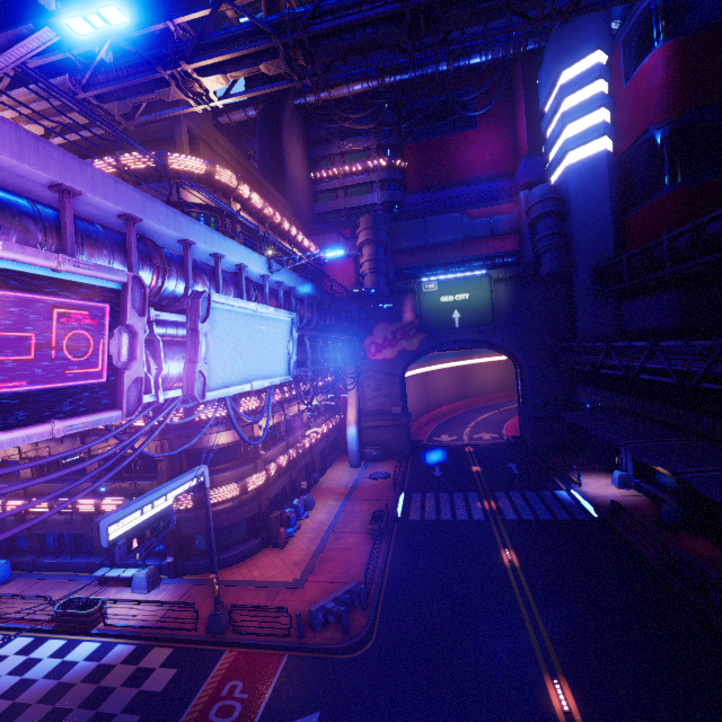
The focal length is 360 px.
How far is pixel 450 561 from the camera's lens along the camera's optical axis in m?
19.6

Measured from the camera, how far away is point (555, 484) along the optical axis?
28.3 metres

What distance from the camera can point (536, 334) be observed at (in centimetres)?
3641

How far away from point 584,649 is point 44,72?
107 metres

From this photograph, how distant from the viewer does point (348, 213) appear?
49656 mm

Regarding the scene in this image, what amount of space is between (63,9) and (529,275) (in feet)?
126

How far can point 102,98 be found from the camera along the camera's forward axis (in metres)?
16.7

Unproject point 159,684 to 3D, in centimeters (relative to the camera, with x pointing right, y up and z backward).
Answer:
(-757, -1214, -1356)

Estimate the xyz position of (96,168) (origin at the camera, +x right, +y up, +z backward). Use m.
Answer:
(-5.39, 3.92, -7.36)

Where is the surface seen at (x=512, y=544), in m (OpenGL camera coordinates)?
(8.67, -10.47, -20.62)

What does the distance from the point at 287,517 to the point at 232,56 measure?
24653 millimetres

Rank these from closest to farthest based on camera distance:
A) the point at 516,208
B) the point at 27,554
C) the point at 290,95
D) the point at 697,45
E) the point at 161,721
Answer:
the point at 161,721, the point at 27,554, the point at 697,45, the point at 516,208, the point at 290,95

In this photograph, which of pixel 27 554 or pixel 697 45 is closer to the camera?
pixel 27 554

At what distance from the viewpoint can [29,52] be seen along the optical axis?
4.44 meters

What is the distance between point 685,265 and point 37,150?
96.3 feet

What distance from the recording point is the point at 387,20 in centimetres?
1412

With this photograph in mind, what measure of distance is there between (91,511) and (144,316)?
64.0 feet

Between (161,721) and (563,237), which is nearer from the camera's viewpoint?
(161,721)

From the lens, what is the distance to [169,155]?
1927 cm

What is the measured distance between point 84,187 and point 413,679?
17340mm

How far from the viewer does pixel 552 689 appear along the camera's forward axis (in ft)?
39.2

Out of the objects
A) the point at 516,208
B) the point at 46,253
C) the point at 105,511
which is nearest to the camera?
the point at 46,253

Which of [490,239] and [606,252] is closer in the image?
[606,252]
